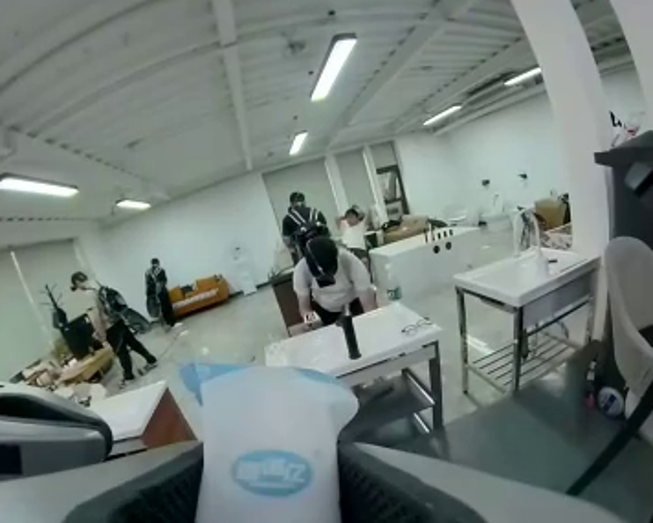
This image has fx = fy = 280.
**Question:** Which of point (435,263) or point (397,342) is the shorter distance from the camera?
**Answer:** point (397,342)

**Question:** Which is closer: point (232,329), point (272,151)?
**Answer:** point (232,329)

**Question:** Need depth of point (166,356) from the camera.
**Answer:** 11.8 ft

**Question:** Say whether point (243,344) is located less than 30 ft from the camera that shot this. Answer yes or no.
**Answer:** yes

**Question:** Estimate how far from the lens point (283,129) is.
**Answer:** 15.8 ft

